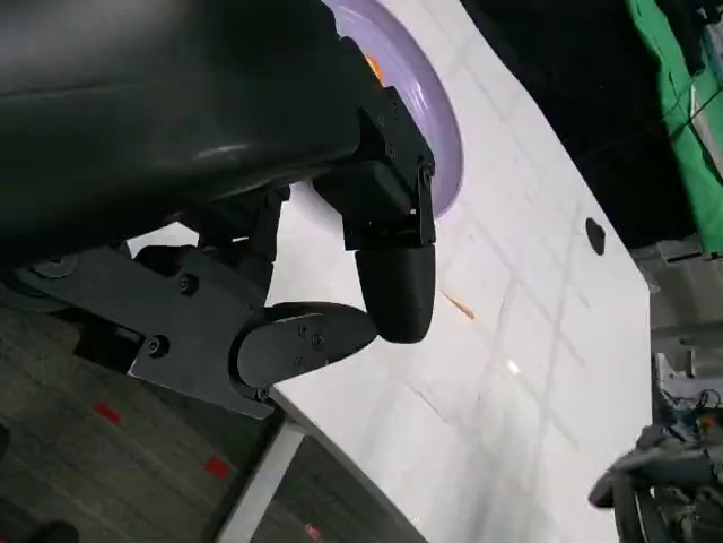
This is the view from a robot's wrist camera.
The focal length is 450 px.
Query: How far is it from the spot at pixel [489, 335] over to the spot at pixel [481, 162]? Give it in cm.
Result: About 18.6 cm.
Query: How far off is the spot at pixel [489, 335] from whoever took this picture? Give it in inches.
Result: Approximately 15.7 in.
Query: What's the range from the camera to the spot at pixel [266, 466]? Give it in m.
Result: 0.934 m, roughly.
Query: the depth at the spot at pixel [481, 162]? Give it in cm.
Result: Approximately 46.7 cm.
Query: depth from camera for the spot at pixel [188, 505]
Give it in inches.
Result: 34.0 in, roughly.
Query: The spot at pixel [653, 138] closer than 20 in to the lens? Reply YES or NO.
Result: NO
